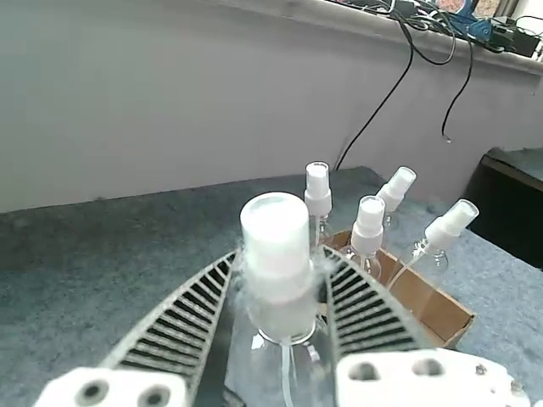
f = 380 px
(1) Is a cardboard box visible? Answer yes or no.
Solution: Yes.
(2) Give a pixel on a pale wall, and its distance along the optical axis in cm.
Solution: x=169, y=94, 46.1 cm
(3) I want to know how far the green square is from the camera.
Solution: I don't see any green square in this image.
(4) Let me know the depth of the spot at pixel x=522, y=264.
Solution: Looks like 57.1 cm.
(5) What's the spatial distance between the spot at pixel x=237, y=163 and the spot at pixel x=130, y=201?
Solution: Estimated: 16.6 cm.
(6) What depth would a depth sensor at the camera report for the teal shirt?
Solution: I don't see the teal shirt anywhere in the frame.
